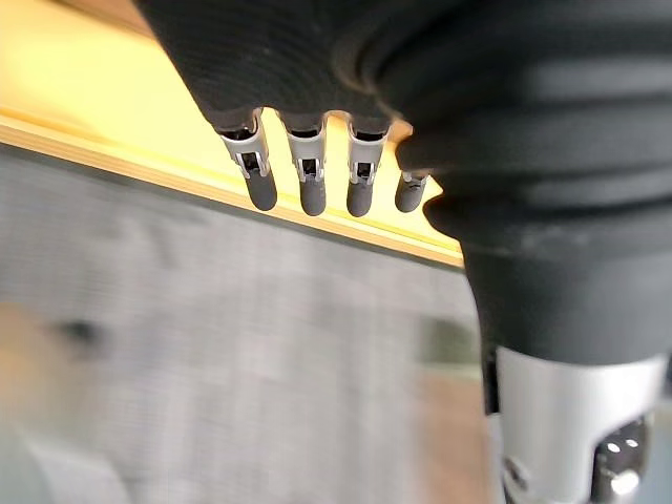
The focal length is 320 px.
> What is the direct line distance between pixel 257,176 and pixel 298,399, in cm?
Around 54.1 cm.
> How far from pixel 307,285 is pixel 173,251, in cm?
24.6 cm or so.
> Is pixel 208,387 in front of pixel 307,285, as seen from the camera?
yes
